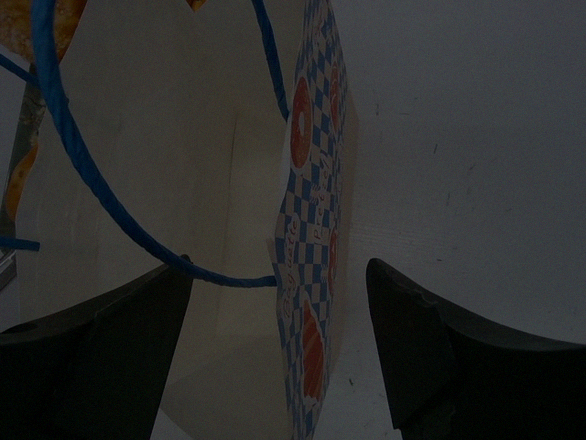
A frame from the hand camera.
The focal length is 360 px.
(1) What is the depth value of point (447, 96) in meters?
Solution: Along the camera's viewing axis, point (447, 96) is 0.415 meters out.
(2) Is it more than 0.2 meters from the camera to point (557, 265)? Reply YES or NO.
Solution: YES.
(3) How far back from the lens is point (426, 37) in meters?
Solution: Seen from the camera, point (426, 37) lies at a depth of 0.427 meters.
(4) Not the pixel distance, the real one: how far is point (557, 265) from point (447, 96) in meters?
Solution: The vector from point (557, 265) to point (447, 96) has a length of 0.220 meters.
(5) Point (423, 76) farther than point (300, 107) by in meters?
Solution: The camera's distance to point (423, 76) is greater than its distance to point (300, 107) by 0.249 meters.
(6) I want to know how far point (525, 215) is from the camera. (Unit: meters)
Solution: In this image, the depth of point (525, 215) is roughly 0.386 meters.
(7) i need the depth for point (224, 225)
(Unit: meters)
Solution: Relative to the camera, point (224, 225) sits at a depth of 0.433 meters.
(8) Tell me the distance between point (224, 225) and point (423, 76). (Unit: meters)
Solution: In the real scene, point (224, 225) and point (423, 76) are separated by 0.295 meters, point to point.
